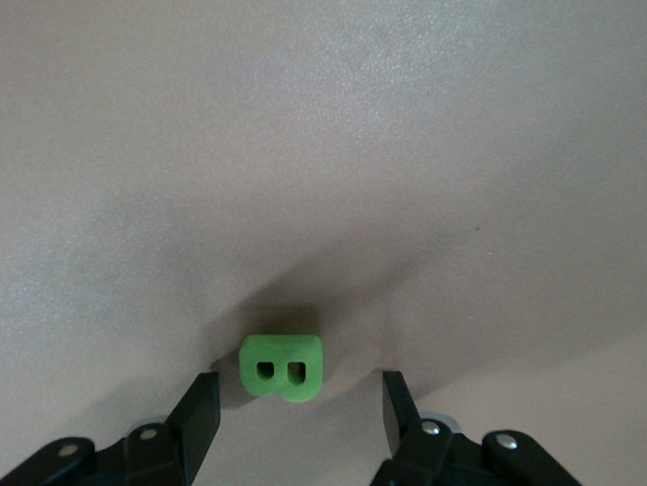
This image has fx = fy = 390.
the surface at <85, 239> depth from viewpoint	0.143 m
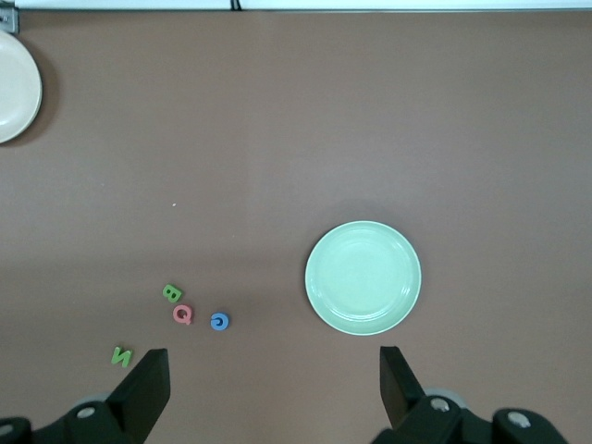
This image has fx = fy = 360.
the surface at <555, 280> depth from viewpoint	0.633 m
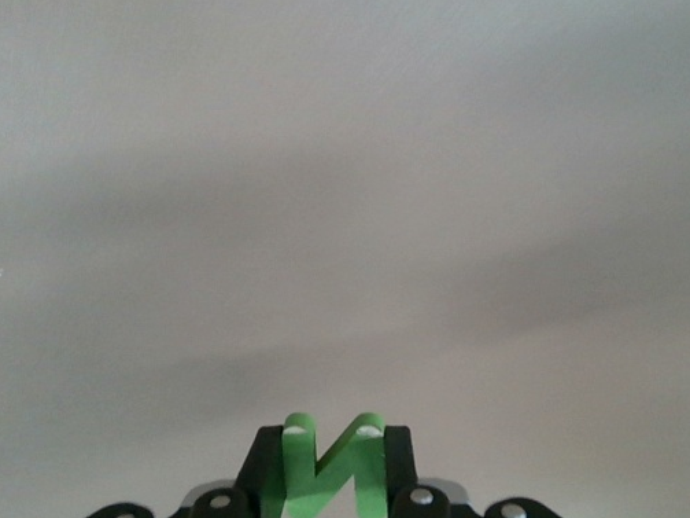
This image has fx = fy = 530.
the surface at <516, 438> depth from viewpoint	0.291 m
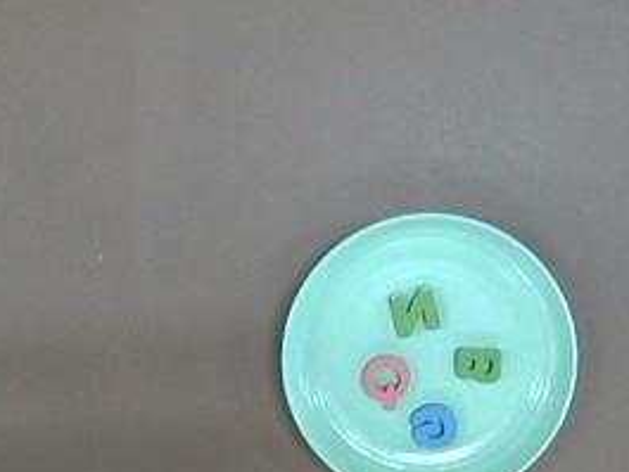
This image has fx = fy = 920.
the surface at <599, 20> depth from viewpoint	0.634 m
